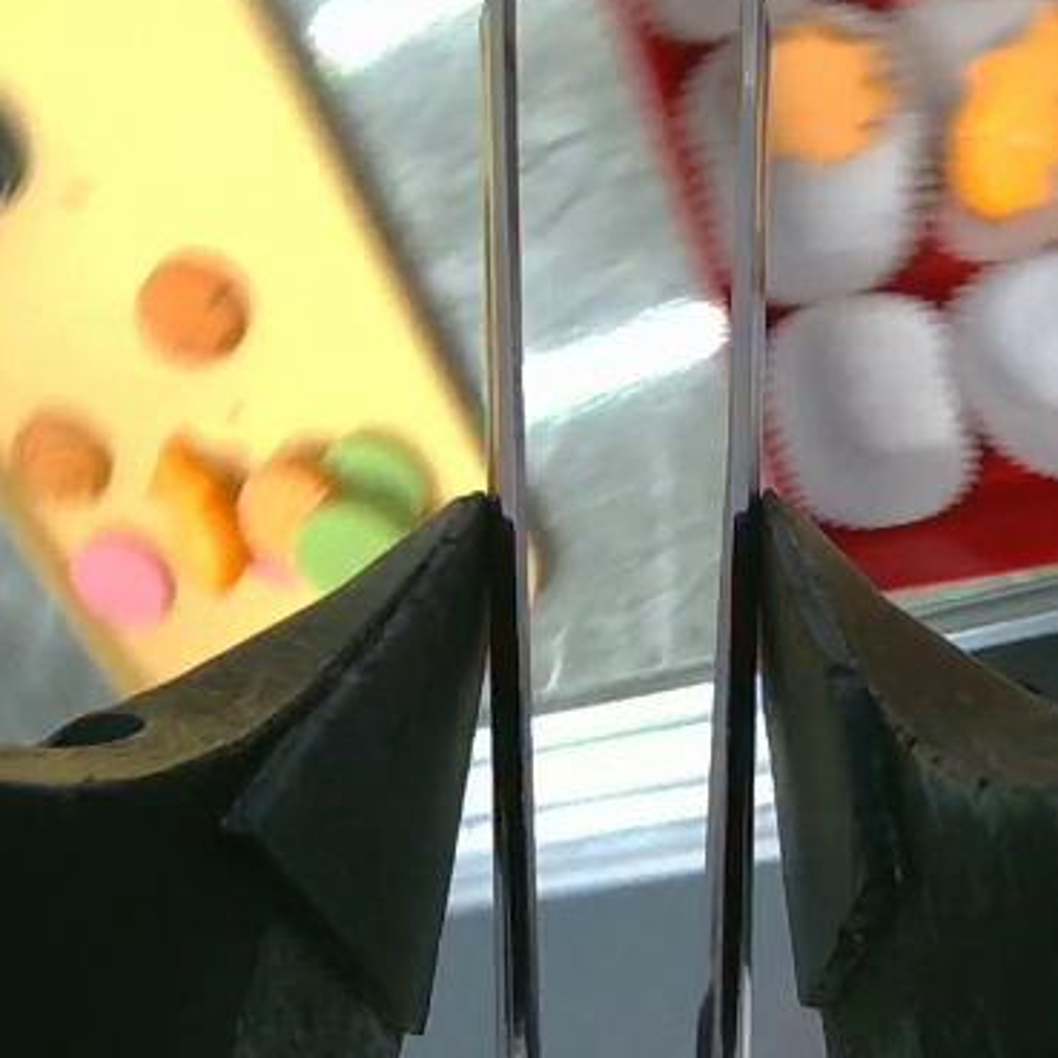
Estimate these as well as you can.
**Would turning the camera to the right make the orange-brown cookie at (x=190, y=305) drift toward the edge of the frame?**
yes

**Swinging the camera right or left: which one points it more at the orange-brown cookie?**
left

